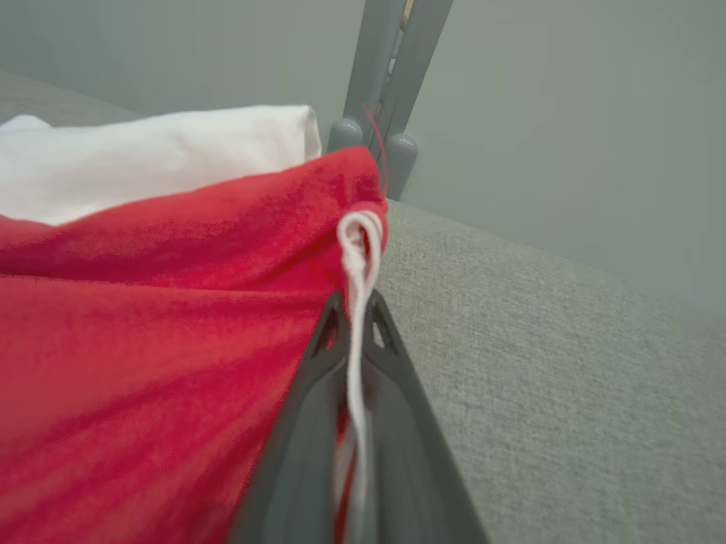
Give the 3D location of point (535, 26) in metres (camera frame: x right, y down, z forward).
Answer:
(0.156, -0.224, 0.340)

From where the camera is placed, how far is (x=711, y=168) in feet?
1.35

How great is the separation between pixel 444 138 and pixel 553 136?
0.380 ft

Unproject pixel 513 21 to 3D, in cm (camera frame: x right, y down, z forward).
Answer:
(13.7, -22.9, 34.1)

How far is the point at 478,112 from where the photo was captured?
40.9 cm

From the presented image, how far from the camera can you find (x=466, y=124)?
42.1cm

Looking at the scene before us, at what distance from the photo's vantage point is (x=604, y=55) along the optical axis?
1.155ft

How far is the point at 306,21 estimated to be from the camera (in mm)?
358

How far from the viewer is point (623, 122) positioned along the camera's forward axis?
393 mm

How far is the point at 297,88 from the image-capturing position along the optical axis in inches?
15.87

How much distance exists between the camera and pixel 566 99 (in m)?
0.39
